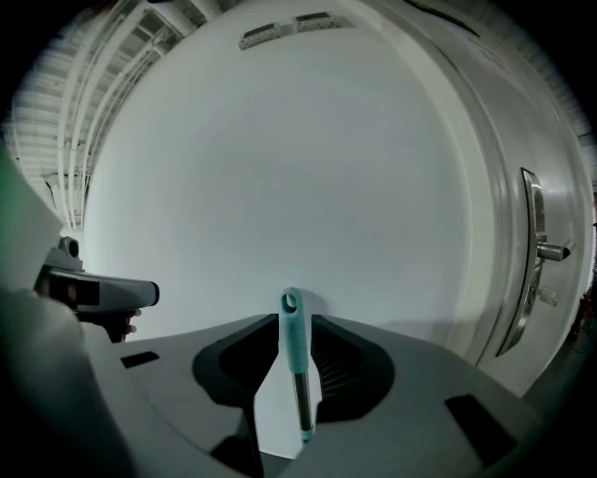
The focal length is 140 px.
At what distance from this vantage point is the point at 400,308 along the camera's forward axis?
124 mm

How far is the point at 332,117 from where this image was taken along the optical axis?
0.120 metres

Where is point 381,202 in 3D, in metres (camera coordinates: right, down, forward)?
(0.080, -0.037, 0.120)

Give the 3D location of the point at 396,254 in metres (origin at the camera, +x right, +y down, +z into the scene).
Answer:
(0.096, 0.013, 0.121)

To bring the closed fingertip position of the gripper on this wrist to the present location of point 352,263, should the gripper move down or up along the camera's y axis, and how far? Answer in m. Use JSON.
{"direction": "up", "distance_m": 0.031}

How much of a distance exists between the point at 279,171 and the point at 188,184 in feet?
0.469

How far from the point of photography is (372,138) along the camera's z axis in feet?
0.375

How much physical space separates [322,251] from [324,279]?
0.094ft

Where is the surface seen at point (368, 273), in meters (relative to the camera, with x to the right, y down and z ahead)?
(0.069, 0.032, 0.128)

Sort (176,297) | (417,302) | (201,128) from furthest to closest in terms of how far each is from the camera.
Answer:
(176,297)
(201,128)
(417,302)

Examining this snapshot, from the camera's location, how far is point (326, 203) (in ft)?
0.430

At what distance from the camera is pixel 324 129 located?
123 millimetres

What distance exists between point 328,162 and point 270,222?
0.084 metres

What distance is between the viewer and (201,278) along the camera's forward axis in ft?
0.567

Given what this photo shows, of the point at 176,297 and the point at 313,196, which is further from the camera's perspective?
the point at 176,297

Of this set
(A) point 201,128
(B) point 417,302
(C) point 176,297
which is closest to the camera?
(B) point 417,302

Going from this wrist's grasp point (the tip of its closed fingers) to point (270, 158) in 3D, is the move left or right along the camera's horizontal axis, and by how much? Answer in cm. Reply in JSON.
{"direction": "left", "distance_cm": 2.4}

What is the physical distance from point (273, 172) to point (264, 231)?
0.064 m

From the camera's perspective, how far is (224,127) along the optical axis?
0.147 m

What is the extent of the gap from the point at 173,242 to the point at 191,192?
0.089 meters

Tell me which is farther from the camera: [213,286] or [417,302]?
[213,286]

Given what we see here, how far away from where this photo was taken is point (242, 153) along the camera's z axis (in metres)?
0.145

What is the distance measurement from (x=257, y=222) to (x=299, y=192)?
0.179 ft

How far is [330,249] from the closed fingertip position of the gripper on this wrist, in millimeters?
65

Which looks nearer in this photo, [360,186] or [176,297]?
[360,186]

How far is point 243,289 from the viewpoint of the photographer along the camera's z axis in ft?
0.520

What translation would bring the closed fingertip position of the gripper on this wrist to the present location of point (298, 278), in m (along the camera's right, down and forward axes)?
(0.007, -0.014, 0.037)
